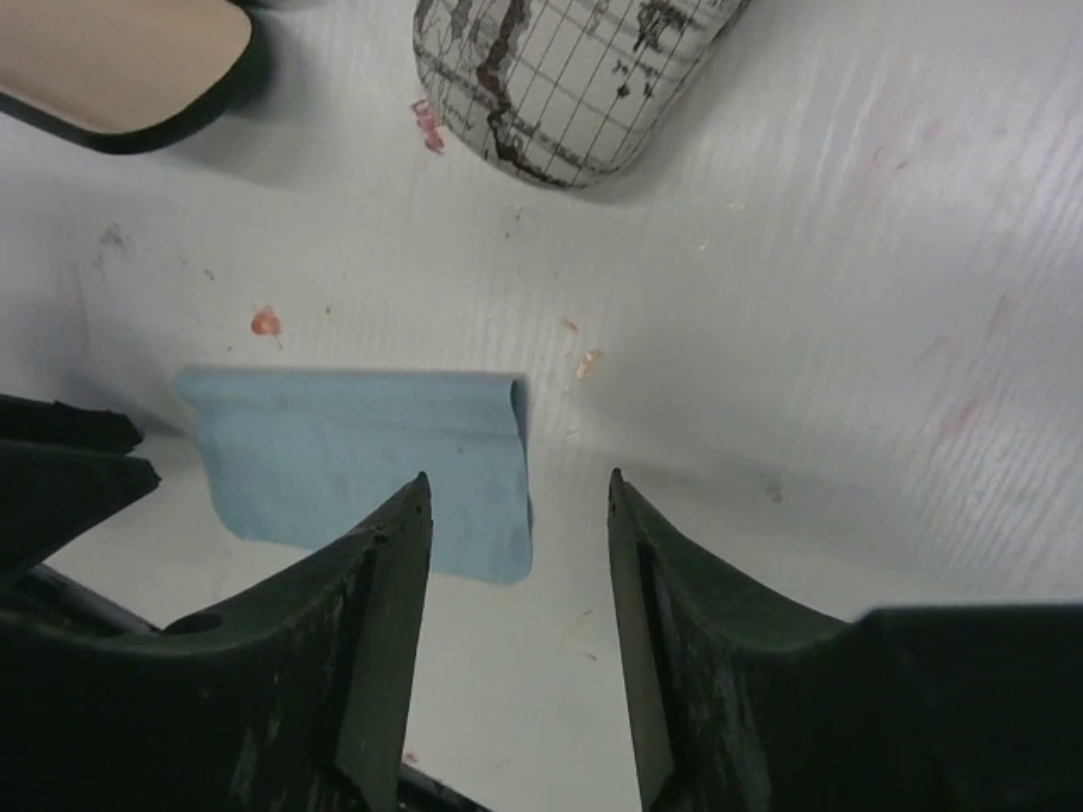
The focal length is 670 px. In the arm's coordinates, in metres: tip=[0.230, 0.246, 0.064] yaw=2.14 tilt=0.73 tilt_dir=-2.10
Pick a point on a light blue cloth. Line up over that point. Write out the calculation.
Light blue cloth: at (307, 449)
Spot straight below the gripper: (590, 439)
Offset right in the picture ≈ -0.106 m
Offset up in the picture ≈ -0.013 m
Picture right, in the arm's axes = (cos(yaw), sin(yaw)) = (cos(2.14), sin(2.14)) = (-0.539, 0.842)
Picture up, in the arm's axes = (-sin(yaw), cos(yaw)) = (-0.842, -0.539)
Move = offset right × picture right + offset up × picture up = -0.106 × (-0.539, 0.842) + (-0.013) × (-0.842, -0.539) = (0.068, -0.082) m
New position = tip + move = (0.230, 0.246) + (0.068, -0.082) = (0.298, 0.164) m
Length of the move = √(0.068² + (-0.082)²) = 0.107 m
Lined up before the move (within 0.02 m)? 0.107 ≥ 0.02, so no
